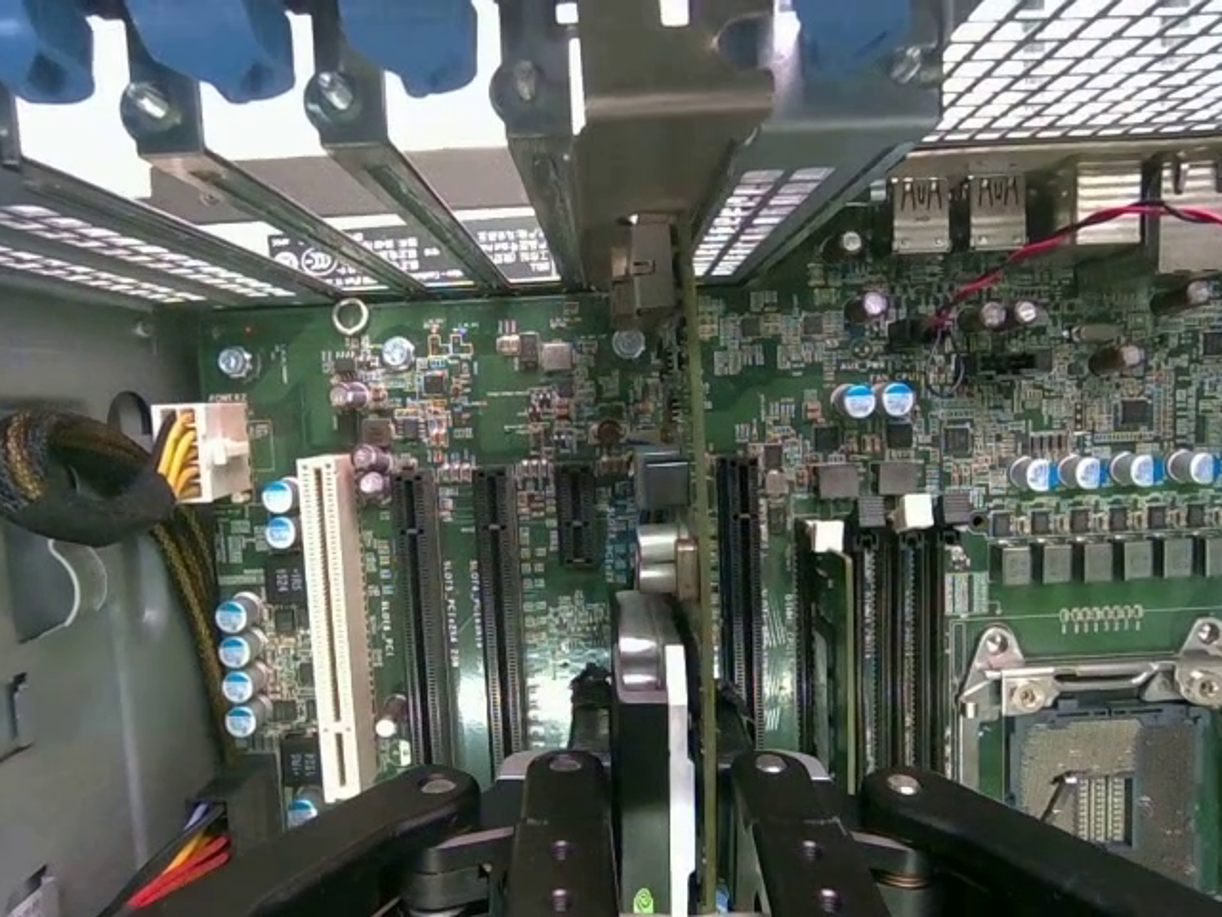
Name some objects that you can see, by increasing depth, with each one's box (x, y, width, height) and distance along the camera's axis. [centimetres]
- blue plastic clip: [126, 0, 168, 103]; 7.1 cm
- blue plastic clip: [340, 0, 137, 97]; 7.1 cm
- blue plastic clip: [792, 0, 119, 78]; 7.2 cm
- silver cylindrical capacitor: [846, 290, 42, 35]; 17.7 cm
- silver cylindrical capacitor: [832, 384, 44, 36]; 18.3 cm
- silver cylindrical capacitor: [1058, 455, 46, 36]; 18.3 cm
- silver cylindrical capacitor: [1008, 457, 44, 36]; 18.4 cm
- white PCI slot: [298, 455, 78, 347]; 18.4 cm
- silver cylindrical capacitor: [1167, 449, 49, 36]; 18.5 cm
- silver cylindrical capacitor: [1109, 451, 46, 36]; 18.6 cm
- silver cylindrical capacitor: [218, 629, 49, 40]; 18.7 cm
- silver cylindrical capacitor: [214, 590, 51, 44]; 18.8 cm
- silver cylindrical capacitor: [221, 661, 50, 44]; 18.8 cm
- silver cylindrical capacitor: [225, 695, 46, 44]; 18.8 cm
- black PCIe slot: [714, 457, 50, 286]; 18.9 cm
- black RAM slot: [554, 464, 46, 101]; 19.0 cm
- black PCIe slot: [474, 468, 53, 302]; 19.1 cm
- silver cylindrical capacitor: [374, 693, 35, 46]; 19.4 cm
- black PCIe slot: [391, 470, 63, 294]; 19.5 cm

